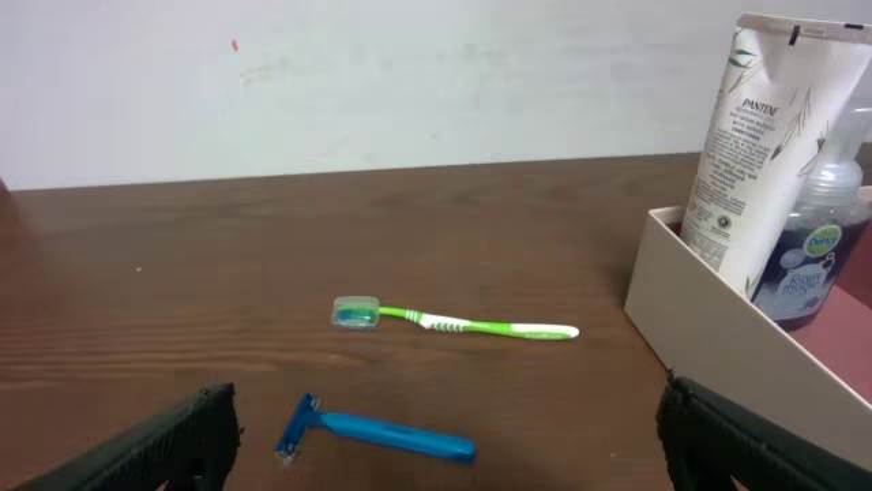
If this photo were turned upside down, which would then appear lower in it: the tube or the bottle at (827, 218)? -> The tube
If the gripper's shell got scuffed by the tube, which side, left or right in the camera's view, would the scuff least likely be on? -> Left
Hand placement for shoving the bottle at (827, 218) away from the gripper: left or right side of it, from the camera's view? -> Left
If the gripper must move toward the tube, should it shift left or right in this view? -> Right
